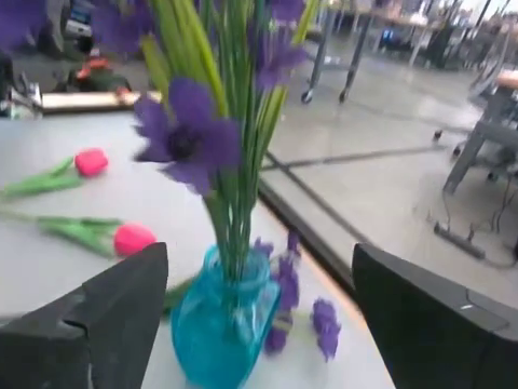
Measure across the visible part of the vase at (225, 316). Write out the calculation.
Actual span ≈ 6.3 cm
Opposite edges: (182, 300), (267, 332)
Span in pixels = √((267 − 182)² + (332 − 300)²) = 91 px
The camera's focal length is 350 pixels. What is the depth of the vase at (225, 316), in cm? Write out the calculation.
Distance = focal length × actual span ÷ span in pixels = 350 × 6.3 ÷ 91 = 24.2 cm
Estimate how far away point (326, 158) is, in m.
2.784
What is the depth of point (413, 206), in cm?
232.5
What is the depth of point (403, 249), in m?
1.910
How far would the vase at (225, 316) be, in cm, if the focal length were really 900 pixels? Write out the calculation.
Distance = focal length × actual span ÷ span in pixels = 900 × 6.3 ÷ 91 = 62.3 cm
